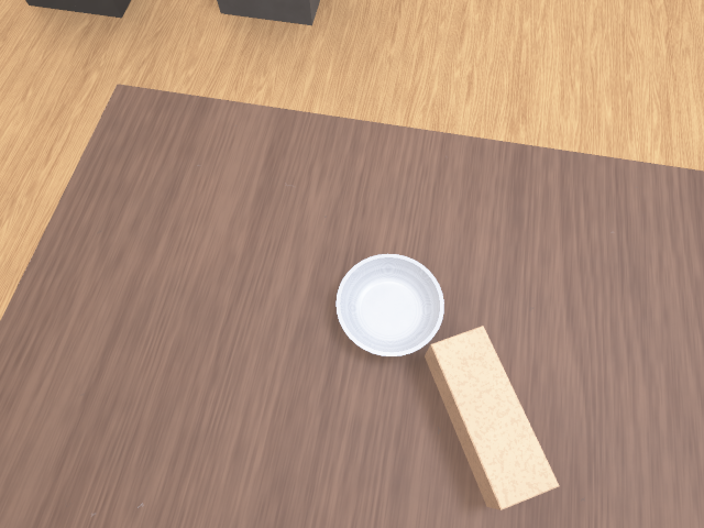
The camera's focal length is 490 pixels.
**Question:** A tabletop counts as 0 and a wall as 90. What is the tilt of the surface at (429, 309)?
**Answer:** 46 degrees

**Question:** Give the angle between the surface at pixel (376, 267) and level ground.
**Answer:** 51 degrees

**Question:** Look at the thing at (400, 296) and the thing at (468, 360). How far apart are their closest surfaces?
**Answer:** 0.4 cm

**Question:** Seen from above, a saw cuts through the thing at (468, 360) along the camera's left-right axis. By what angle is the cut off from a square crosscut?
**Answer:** 17 degrees

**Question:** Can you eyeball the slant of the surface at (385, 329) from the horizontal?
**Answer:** 1 degree

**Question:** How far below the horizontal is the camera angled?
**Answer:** 67 degrees

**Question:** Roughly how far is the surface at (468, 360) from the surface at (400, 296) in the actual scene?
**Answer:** 7.8 cm

